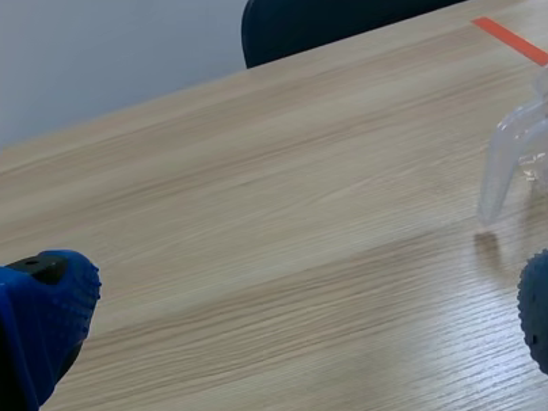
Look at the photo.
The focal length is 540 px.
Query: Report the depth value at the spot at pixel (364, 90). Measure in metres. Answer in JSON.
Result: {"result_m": 0.618}
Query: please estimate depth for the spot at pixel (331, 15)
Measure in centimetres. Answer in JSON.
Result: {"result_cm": 75.8}
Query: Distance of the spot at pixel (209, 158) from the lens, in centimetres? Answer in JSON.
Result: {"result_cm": 58.2}
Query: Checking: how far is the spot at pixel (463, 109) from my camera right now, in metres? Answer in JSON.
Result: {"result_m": 0.548}
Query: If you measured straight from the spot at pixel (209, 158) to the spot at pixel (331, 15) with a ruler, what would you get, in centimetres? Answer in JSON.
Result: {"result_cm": 31.2}
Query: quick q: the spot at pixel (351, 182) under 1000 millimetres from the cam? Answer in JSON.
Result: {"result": true}
